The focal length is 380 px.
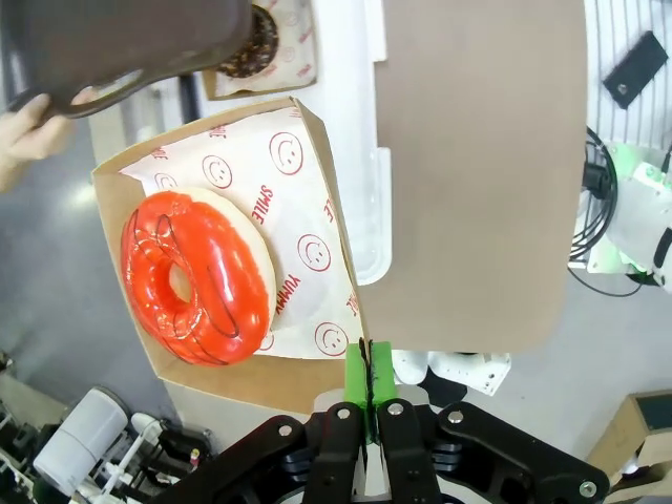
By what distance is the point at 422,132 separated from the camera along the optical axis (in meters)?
0.423

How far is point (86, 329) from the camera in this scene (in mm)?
2122

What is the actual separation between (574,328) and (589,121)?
124.5cm

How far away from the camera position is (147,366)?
2.129 meters

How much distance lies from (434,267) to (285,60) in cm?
32.4

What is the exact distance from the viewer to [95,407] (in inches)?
89.47

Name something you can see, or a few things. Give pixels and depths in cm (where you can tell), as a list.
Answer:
- cardboard tray [315, 137]
- red glazed donut [197, 276]: 15.2 cm

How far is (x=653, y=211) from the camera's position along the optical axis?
1.357 ft

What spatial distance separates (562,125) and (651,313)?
1.558m

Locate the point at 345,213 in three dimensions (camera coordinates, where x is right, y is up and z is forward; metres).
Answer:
(0.013, 0.055, 0.479)

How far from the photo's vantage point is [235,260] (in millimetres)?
150

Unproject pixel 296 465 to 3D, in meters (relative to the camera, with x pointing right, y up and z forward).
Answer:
(-0.011, -0.059, 0.096)

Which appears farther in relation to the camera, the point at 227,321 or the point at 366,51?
the point at 366,51

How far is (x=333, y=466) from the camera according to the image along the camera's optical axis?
0.084m

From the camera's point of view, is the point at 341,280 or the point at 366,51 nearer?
the point at 341,280

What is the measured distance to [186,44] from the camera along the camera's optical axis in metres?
0.242

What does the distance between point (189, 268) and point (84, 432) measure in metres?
2.839

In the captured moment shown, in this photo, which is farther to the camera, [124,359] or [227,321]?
[124,359]
